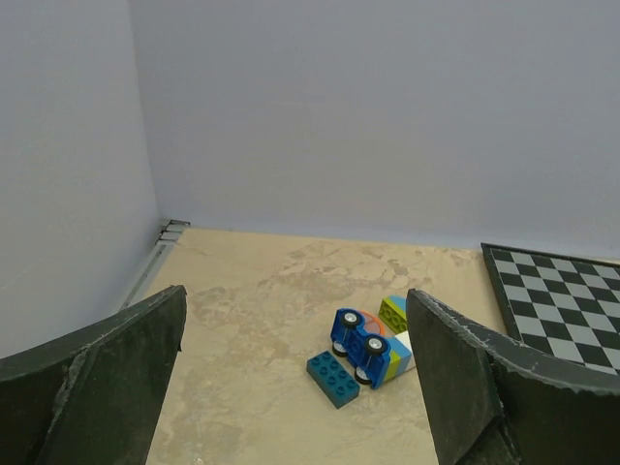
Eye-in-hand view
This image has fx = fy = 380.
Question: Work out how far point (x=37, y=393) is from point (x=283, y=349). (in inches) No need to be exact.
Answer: 17 inches.

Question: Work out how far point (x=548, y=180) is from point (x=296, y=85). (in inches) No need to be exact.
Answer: 19 inches.

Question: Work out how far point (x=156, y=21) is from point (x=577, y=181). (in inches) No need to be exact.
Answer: 30 inches.

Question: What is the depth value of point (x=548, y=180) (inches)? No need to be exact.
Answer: 27 inches.

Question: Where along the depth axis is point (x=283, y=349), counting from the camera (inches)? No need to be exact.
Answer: 19 inches.

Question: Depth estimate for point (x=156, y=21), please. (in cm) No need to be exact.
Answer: 57 centimetres.

